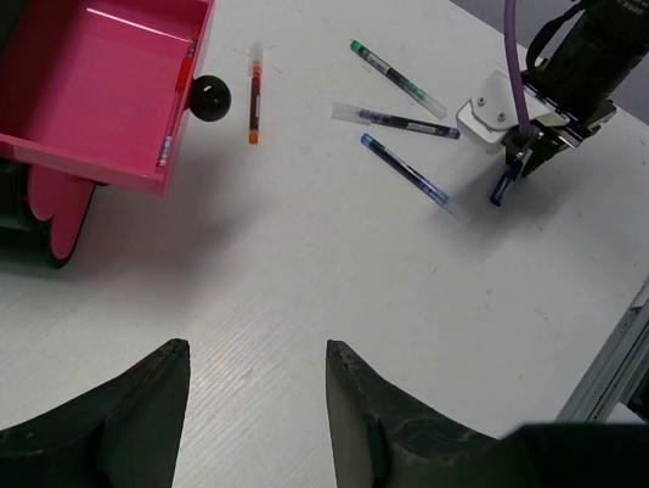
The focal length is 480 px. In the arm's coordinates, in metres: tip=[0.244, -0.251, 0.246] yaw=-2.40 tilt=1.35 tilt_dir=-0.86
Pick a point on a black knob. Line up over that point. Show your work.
Black knob: at (210, 94)
Spot straight below the gripper: (231, 459)
Gap right in the picture: about -0.028 m
Gap up in the picture: about 0.213 m
Picture right, in the arm's axes = (cos(yaw), sin(yaw)) = (cos(-2.40), sin(-2.40)) = (-0.737, -0.675)
Picture up, in the arm's axes = (-sin(yaw), cos(yaw)) = (0.675, -0.737)
Move = gap right * picture right + gap up * picture up = -0.028 * (-0.737, -0.675) + 0.213 * (0.675, -0.737) = (0.164, -0.138) m
New position = tip + move = (0.244, -0.251) + (0.164, -0.138) = (0.408, -0.389) m
Distance to move = sqrt(0.164^2 + (-0.138)^2) = 0.214 m
Lined up already (within 0.02 m)? 0.214 >= 0.02, so no
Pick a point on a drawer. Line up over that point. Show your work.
Drawer: at (85, 94)
Spot straight below the gripper: (231, 459)
Gap right in the picture: about -0.113 m
Gap up in the picture: about 0.217 m
Picture right, in the arm's axes = (cos(yaw), sin(yaw)) = (cos(-2.40), sin(-2.40)) = (-0.737, -0.675)
Picture up, in the arm's axes = (-sin(yaw), cos(yaw)) = (0.675, -0.737)
Move = gap right * picture right + gap up * picture up = -0.113 * (-0.737, -0.675) + 0.217 * (0.675, -0.737) = (0.230, -0.084) m
New position = tip + move = (0.244, -0.251) + (0.230, -0.084) = (0.474, -0.335) m
Distance to move = sqrt(0.230^2 + (-0.084)^2) = 0.245 m
Lined up already (within 0.02 m)? 0.245 >= 0.02, so no
